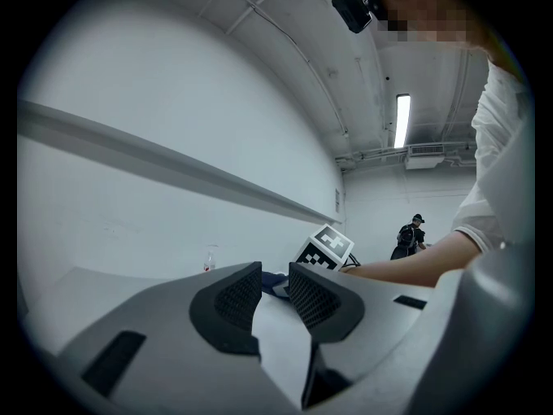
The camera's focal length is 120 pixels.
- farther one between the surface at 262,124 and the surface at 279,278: the surface at 262,124
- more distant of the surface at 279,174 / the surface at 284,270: the surface at 284,270
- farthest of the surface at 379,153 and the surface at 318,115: the surface at 379,153
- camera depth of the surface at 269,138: 108.4 centimeters
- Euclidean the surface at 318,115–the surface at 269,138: 150.6 centimeters
